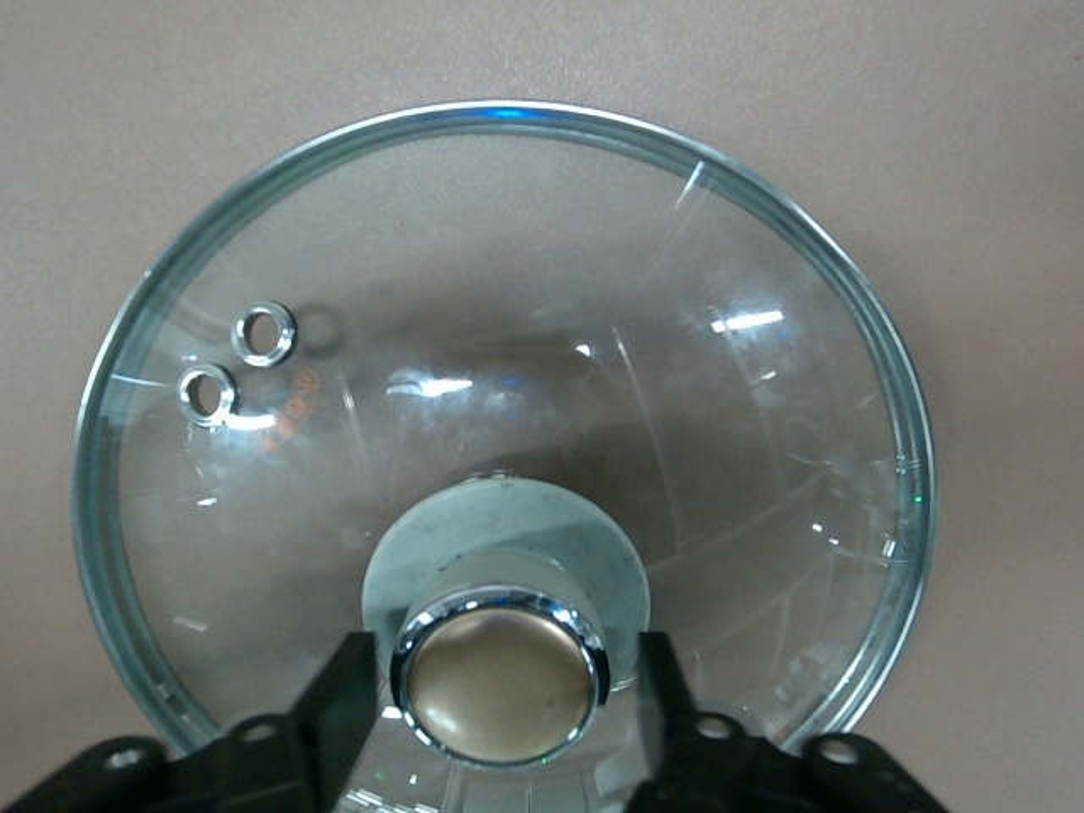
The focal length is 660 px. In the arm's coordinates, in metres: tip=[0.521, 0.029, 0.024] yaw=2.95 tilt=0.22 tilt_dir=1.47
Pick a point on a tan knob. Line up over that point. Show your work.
Tan knob: at (503, 681)
Where the gripper would land: (506, 662)
Gap right in the image ≈ 0.002 m
Gap up in the image ≈ 0.024 m (as if seen from straight overhead; perspective puts the point's pixel below the landing spot)
Image right, in the arm's axes = (cos(yaw), sin(yaw)) = (cos(2.95), sin(2.95)) = (-0.982, 0.190)
Image up, in the arm's axes = (-sin(yaw), cos(yaw)) = (-0.190, -0.982)
Move = gap right × image right + gap up × image up = 0.002 × (-0.982, 0.190) + 0.024 × (-0.190, -0.982) = (-0.007, -0.023) m
Goal = tip + move = (0.521, 0.029) + (-0.007, -0.023) = (0.514, 0.006) m
Distance to move = √((-0.007)² + (-0.023)²) = 0.024 m
Lined up before the move (within 0.02 m)? 0.024 ≥ 0.02, so no
